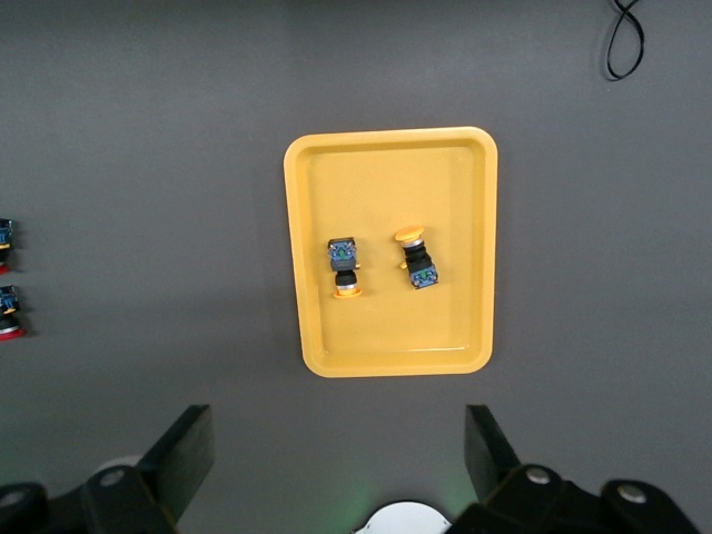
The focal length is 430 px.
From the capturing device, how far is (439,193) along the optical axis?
1.867 feet

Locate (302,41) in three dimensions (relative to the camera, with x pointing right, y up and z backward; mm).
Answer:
(-71, 281, -529)

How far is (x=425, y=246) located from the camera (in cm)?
59.0

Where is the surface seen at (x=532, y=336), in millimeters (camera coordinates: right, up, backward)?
(249, -98, -619)

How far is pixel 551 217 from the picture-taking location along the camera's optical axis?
572 mm

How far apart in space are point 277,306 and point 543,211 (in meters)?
0.39

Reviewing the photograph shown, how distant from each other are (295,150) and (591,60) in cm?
37.7

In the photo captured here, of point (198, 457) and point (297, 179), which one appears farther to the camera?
point (297, 179)

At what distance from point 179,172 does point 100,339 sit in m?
0.29

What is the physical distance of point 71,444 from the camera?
2.325 ft

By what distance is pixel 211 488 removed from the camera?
2.361 feet

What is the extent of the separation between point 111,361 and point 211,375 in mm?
159

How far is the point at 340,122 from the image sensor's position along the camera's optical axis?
1.814ft

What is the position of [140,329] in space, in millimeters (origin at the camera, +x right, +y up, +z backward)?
(-330, -92, -646)

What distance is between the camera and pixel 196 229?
1.970 feet

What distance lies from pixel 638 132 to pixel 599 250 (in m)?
0.15

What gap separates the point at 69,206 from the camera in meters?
0.60

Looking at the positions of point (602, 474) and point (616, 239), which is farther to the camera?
point (602, 474)

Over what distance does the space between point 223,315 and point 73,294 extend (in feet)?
0.74

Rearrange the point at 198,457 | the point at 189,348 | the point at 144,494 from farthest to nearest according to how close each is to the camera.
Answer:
the point at 189,348
the point at 198,457
the point at 144,494

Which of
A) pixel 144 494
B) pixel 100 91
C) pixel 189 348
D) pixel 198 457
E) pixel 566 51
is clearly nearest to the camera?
pixel 144 494

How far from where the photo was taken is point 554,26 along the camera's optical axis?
51.0 cm
